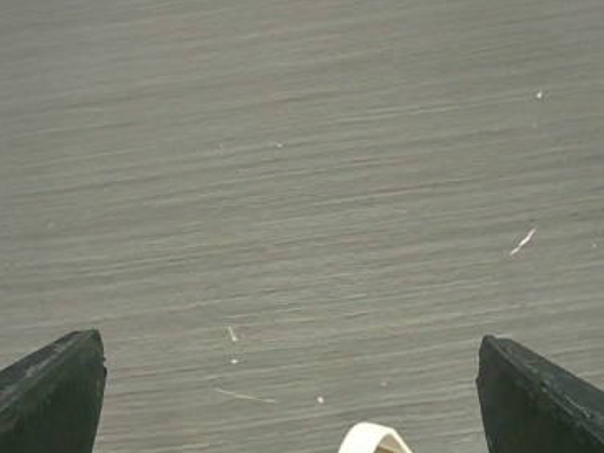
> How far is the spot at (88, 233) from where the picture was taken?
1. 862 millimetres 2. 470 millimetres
2
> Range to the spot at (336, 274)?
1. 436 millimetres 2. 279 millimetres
1
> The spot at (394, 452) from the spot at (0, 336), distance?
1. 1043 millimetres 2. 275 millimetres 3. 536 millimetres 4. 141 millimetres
2
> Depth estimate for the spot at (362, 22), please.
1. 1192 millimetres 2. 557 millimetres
2
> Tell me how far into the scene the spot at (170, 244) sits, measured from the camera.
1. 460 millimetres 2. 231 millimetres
1
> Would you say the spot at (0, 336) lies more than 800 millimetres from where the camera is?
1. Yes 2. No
2
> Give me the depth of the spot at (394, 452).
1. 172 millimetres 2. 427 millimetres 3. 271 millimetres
3
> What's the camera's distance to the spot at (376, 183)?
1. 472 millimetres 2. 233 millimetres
1
